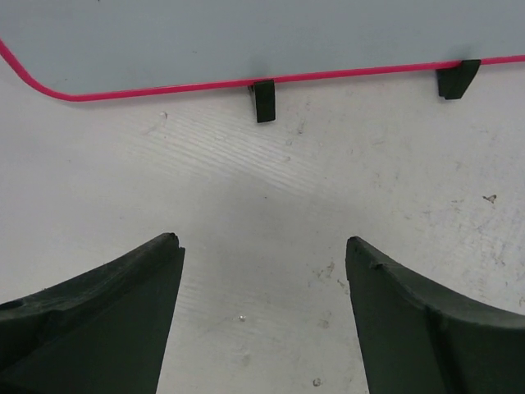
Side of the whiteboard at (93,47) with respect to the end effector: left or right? Left.
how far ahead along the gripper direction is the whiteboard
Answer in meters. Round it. 0.10 m.
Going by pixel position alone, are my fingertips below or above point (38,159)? Below.
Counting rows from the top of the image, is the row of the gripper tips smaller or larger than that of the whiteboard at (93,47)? Larger.
